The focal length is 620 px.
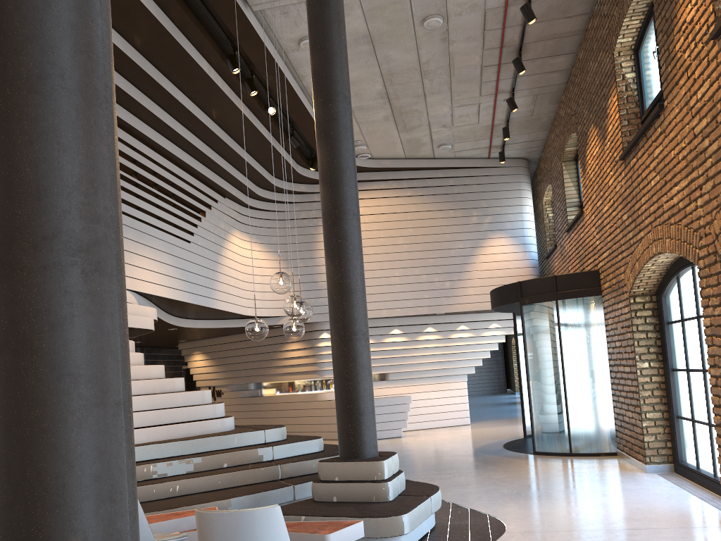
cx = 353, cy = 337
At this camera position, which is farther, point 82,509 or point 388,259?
point 388,259

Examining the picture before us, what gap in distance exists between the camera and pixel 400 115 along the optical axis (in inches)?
449

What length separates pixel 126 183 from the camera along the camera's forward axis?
342 inches

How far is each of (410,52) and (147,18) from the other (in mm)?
3811

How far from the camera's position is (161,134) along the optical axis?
960 centimetres

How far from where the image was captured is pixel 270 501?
6410mm

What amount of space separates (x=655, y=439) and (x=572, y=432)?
177 centimetres

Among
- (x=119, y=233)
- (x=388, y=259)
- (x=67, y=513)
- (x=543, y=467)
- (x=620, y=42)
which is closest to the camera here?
(x=67, y=513)

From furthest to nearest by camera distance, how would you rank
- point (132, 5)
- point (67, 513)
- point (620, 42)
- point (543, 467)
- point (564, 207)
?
point (564, 207)
point (543, 467)
point (620, 42)
point (132, 5)
point (67, 513)

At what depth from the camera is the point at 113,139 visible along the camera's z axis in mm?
1699

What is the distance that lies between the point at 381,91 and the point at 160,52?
3.84 m

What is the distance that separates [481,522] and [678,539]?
1696 millimetres

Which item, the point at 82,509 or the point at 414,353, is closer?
the point at 82,509

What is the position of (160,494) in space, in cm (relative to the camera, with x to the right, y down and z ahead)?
(-195, 159, 629)

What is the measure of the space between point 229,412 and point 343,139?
1160 centimetres

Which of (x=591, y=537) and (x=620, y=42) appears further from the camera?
(x=620, y=42)

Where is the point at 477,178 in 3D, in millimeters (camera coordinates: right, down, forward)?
(2819, -3623, 14141)

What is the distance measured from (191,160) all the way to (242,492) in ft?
21.1

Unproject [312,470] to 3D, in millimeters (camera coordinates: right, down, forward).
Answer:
(-468, 1545, 7204)

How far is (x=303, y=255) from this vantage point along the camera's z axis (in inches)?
547

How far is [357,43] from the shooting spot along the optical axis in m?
8.78

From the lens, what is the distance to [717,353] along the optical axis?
5455mm

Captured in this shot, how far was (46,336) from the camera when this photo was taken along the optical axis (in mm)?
1497
